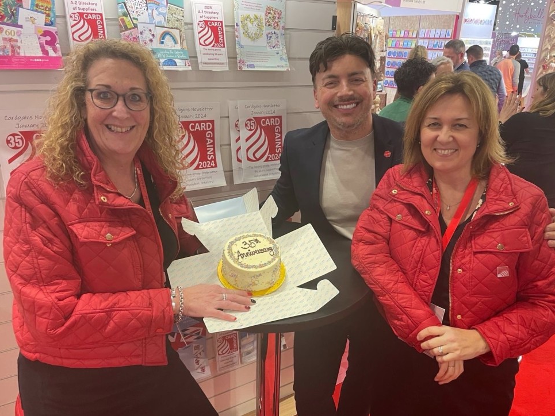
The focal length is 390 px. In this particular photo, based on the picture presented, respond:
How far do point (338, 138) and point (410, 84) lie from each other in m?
1.53

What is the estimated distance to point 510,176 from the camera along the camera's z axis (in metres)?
1.25

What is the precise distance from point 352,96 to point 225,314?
1.08 meters

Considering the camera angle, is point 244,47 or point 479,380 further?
point 244,47

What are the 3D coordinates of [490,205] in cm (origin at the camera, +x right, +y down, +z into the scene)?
(66, -1, 120)

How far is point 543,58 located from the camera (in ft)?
17.0

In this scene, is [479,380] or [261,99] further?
[261,99]

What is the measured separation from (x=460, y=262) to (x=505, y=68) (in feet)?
20.5

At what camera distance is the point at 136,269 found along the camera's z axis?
128 cm

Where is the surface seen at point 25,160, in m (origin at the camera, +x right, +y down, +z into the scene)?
(-1.00, -0.19, 1.57)

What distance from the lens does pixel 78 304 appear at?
1.13m

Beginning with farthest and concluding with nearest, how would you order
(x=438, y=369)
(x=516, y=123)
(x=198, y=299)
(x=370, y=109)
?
(x=516, y=123) > (x=370, y=109) > (x=438, y=369) > (x=198, y=299)

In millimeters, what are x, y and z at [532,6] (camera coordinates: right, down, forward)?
(3746, -2963, 5759)

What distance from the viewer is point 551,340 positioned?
3093 millimetres

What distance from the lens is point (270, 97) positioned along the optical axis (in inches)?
81.5

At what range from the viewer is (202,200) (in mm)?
2045

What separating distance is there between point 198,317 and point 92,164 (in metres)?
0.56

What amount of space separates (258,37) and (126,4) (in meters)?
0.60

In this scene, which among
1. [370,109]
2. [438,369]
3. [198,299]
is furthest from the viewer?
[370,109]

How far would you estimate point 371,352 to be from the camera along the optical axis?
1.82 metres

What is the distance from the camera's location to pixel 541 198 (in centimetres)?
120

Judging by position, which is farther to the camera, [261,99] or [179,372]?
[261,99]

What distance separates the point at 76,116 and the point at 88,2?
0.61 meters
